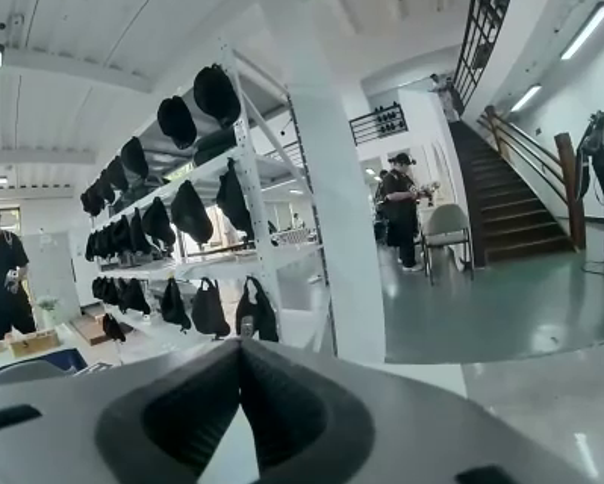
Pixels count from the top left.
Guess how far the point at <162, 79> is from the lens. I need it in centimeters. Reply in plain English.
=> From where the picture was taken, the point at <162, 79> is about 150.9 centimeters away.
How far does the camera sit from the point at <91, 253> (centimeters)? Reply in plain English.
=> From the lens, the point at <91, 253> is about 145.9 centimeters away.
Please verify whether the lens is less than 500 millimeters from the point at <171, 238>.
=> No
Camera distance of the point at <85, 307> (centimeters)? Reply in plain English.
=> The z-distance from the camera to the point at <85, 307> is 315.6 centimeters.
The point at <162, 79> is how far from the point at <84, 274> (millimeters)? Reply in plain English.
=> Going straight from the point at <84, 274> to the point at <162, 79> covers 4142 millimeters.
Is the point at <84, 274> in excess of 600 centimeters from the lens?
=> No
